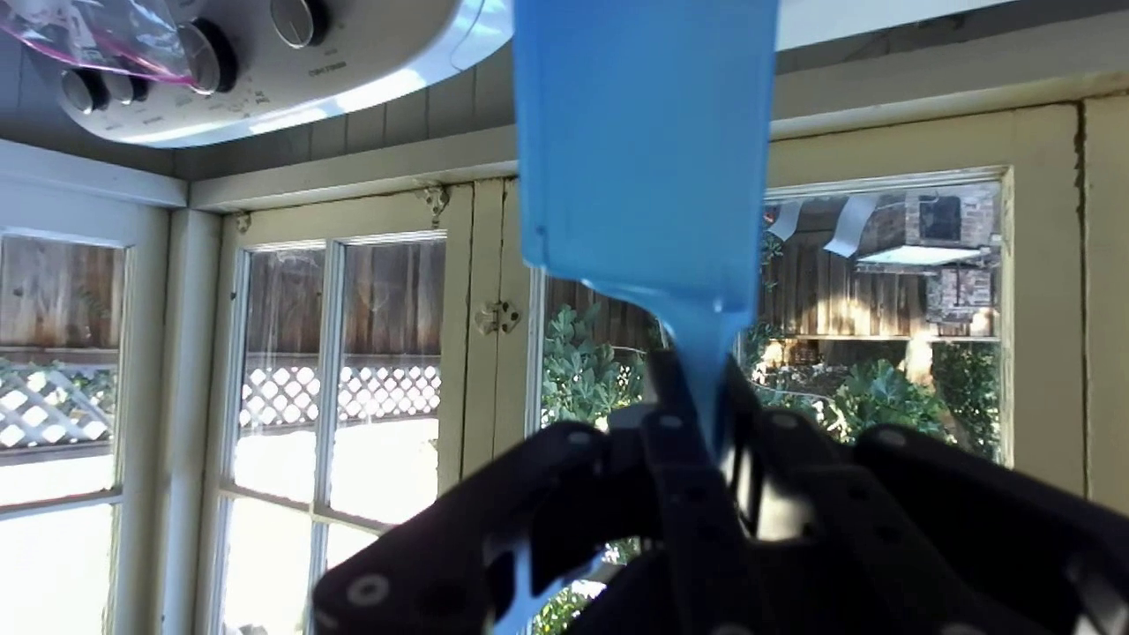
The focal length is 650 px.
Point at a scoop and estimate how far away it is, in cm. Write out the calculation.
Pixel: (647, 149)
Endpoints: (520, 223), (760, 231)
Size in the image = sqrt((760 - 520)^2 + (231 - 223)^2) = 240 px
True size: about 5.3 cm
Depth = focal length * true size / size in the image = 650 * 5.3 / 240 = 14.4 cm
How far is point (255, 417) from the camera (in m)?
1.15
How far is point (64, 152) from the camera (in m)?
1.05
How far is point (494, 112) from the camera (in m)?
0.86
